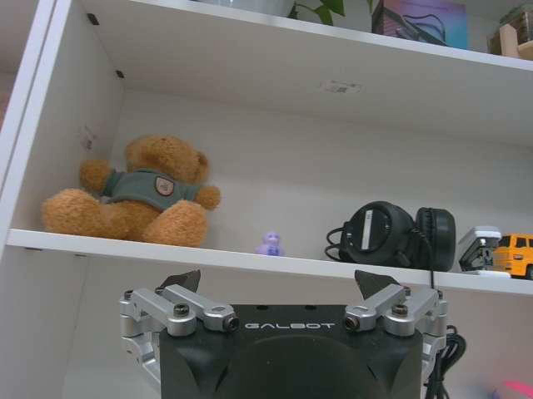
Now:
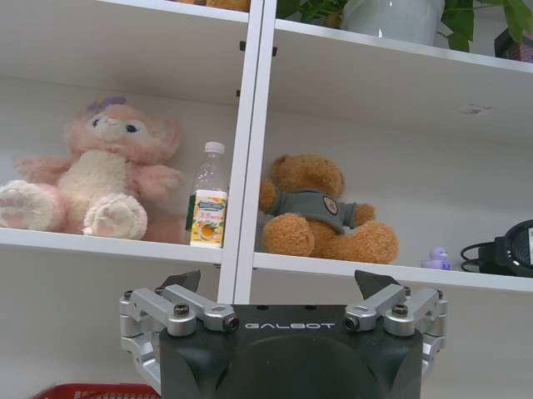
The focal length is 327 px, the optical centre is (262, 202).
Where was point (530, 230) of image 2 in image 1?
[367, 213]
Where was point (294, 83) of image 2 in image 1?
[139, 57]
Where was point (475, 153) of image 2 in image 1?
[362, 137]
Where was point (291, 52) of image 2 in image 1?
[112, 20]
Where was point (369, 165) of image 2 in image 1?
[242, 147]
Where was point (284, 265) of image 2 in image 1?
[42, 243]
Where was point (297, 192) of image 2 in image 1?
[131, 172]
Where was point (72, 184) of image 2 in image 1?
out of view
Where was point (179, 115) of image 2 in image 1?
hidden
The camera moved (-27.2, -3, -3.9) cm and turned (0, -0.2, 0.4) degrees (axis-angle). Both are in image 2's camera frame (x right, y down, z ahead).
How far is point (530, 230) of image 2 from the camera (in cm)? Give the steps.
In image 1: (367, 213)
Lens distortion: small
Without the rotation = (367, 213) rotated by (0, 0.2, -0.4) degrees = (368, 212)
Shift in x = 368 − 530 = -162 px
Pixels from centre = 368 − 262 = 106 px
Depth = (focal length × move right − pixels from centre × move ahead) ÷ shift = (327 × (-27.2) − 106 × (-3.9)) ÷ (-162) = (-8894.4 − (-413.4)) ÷ (-162) = -8481 ÷ (-162) = 52.4 cm
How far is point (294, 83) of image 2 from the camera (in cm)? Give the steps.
In image 1: (139, 57)
Lens distortion: small
Without the rotation = (139, 57) rotated by (0, 0.2, -0.4) degrees = (139, 58)
Shift in x = 139 − 294 = -155 px
Pixels from centre = 139 − 262 = -123 px
Depth = (focal length × move right − pixels from centre × move ahead) ÷ shift = (327 × (-27.2) − (-123) × (-3.9)) ÷ (-155) = (-8894.4 − 479.7) ÷ (-155) = -9374.1 ÷ (-155) = 60.5 cm
